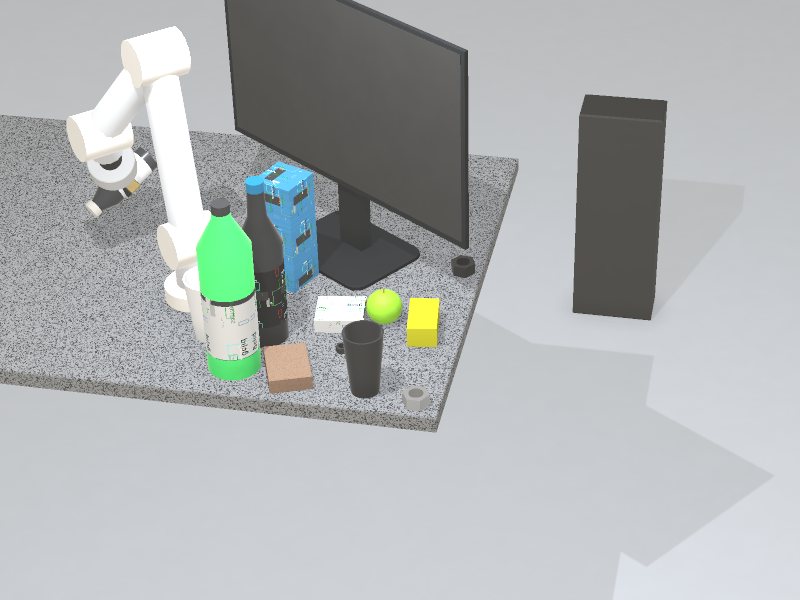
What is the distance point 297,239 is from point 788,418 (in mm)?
1644

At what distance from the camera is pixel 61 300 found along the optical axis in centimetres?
326.3

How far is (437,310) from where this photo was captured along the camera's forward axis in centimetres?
314.4

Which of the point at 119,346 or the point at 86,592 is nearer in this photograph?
the point at 119,346

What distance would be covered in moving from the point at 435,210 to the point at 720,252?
6.621 ft

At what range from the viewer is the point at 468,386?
4.525 m

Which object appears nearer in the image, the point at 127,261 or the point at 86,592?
the point at 127,261

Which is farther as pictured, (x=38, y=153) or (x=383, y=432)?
(x=383, y=432)

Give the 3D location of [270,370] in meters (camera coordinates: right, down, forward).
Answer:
(-0.209, 0.114, 3.035)

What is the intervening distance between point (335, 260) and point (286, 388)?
376 millimetres

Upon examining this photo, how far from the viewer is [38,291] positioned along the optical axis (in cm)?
328.8

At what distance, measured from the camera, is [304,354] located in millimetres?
3069

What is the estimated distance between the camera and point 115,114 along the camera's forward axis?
10.215 feet

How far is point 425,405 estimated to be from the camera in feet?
9.792

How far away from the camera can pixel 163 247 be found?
319.2 cm

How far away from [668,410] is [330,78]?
158.5 centimetres

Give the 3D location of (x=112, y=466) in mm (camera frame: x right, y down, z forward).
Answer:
(-659, 382, 4308)

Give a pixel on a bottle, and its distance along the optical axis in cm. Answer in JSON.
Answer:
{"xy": [266, 266], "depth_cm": 304.3}
